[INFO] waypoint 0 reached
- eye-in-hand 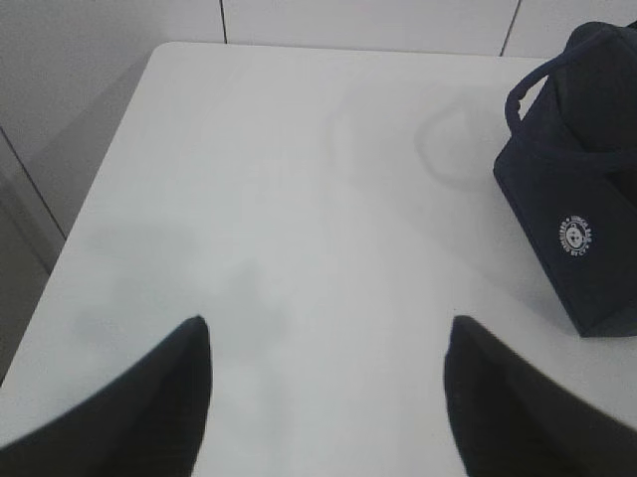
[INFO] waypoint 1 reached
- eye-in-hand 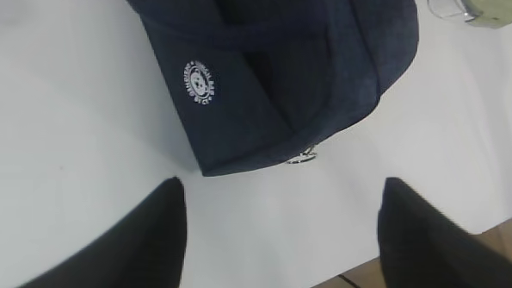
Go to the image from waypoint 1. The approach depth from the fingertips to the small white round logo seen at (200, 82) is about 104 millimetres.
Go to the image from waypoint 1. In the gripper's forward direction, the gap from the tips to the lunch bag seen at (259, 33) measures 58 millimetres.
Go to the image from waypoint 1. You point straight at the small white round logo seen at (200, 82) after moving 42 millimetres left and 4 millimetres up.
